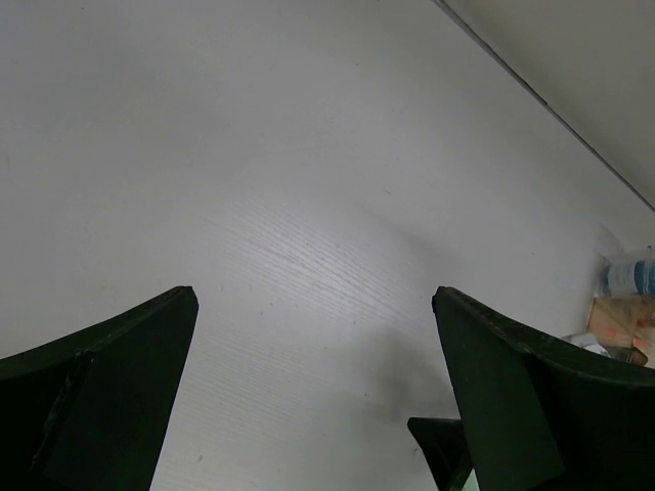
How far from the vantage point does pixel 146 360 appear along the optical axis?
110 millimetres

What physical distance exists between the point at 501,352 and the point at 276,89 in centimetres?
36.5

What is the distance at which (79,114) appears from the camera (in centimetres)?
31.4

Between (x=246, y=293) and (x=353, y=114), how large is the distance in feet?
0.74

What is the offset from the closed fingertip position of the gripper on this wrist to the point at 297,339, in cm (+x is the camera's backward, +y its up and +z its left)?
(-22.5, -6.6, 2.5)

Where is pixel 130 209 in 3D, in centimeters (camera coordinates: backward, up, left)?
(-32.3, 3.4, 16.2)

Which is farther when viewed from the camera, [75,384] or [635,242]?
[635,242]

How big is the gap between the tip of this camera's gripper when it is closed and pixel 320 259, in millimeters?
245

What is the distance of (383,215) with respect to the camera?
435mm

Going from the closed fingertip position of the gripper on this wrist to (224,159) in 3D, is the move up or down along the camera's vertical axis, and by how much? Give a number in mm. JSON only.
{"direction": "up", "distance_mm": 100}

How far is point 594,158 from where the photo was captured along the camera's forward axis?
2.071ft

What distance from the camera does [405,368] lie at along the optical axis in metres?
0.42

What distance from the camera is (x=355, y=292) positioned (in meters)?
0.41

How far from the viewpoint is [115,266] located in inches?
12.35

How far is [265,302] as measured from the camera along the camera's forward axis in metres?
0.36

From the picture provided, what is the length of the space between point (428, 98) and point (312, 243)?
243 mm

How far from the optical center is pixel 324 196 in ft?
1.33

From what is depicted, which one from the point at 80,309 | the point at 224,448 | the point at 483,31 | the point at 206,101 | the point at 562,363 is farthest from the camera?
the point at 483,31

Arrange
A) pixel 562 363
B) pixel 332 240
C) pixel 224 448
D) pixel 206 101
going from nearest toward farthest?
pixel 562 363
pixel 224 448
pixel 206 101
pixel 332 240

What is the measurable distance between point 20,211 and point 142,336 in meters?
0.26

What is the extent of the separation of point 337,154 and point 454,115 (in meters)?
0.19

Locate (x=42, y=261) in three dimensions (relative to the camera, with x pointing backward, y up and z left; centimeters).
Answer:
(-29.3, -0.7, 21.3)

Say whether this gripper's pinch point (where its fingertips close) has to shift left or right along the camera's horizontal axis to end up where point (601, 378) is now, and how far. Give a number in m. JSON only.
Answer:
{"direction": "right", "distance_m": 0.049}

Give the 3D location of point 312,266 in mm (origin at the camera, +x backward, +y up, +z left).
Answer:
(-390, -15, 17)

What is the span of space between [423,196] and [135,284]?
1.027 ft

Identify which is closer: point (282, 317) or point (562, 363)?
point (562, 363)

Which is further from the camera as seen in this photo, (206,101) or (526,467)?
(206,101)
